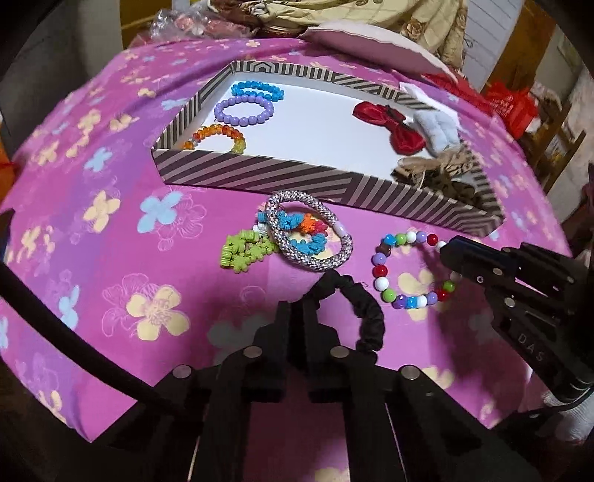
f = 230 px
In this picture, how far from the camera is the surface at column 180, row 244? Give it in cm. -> About 14.2 cm.
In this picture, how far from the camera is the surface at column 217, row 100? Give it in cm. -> About 22.7 cm.
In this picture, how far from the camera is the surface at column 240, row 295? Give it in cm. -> About 13.4 cm.
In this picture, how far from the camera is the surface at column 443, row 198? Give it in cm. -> About 15.1 cm.
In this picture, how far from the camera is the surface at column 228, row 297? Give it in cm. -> About 13.2 cm.
